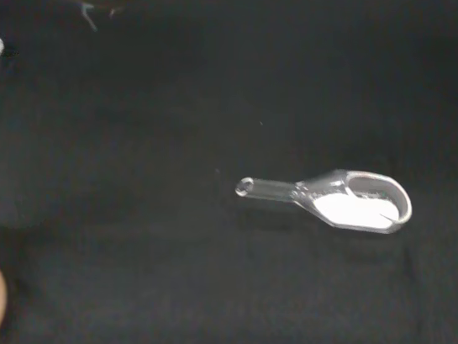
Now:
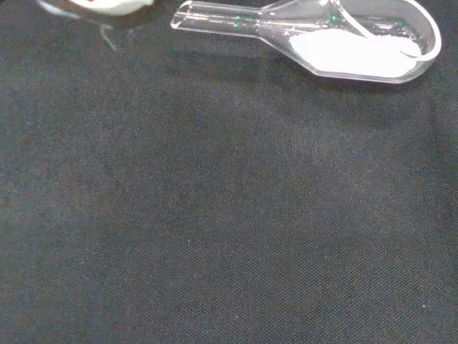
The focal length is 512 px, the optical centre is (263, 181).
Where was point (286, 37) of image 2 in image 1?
[311, 200]
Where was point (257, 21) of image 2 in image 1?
[294, 192]
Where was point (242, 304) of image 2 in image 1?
out of view
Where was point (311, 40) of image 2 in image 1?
[328, 205]
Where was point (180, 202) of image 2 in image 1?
[248, 314]
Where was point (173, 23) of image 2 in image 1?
[238, 192]
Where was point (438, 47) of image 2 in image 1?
[409, 214]
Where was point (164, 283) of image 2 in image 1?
out of view
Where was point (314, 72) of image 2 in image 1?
[331, 224]
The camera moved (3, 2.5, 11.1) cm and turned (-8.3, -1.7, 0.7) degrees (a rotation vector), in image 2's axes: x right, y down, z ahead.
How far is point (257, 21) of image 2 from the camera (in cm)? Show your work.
Same point in image 1: (294, 192)
Lens distortion: small
Corrected for the turn = (294, 192) rotated by (8.3, 1.7, -0.7) degrees = (309, 117)
Disparity in y = 117 - 21 = 96 px
Pixels from centre = 117 - 181 = -64 px
Depth = (focal length * move down - pixels from centre * move ahead) / disparity = (512 * 2.5 - (-64) * 11.1) / 96 = (1280 - (-710.4)) / 96 = 1990.4 / 96 = 20.7 cm
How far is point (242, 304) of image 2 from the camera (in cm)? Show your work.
Same point in image 1: out of view, so can't triangulate
Estimated depth ≈ 16.7 cm
